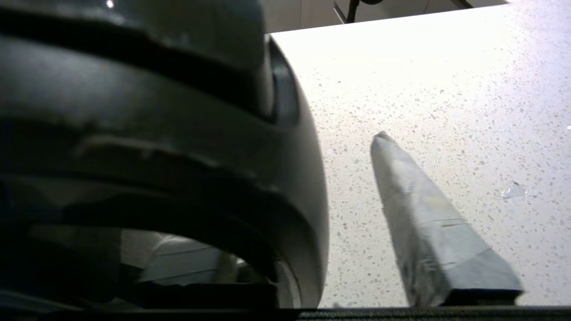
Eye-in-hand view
| the spot at <403, 34> camera range | 0.390m |
| the spot at <324, 14> camera distance | 1.238m |
| camera depth of the spot at <502, 76> | 0.330m |
| the spot at <477, 194> range from camera | 0.246m |
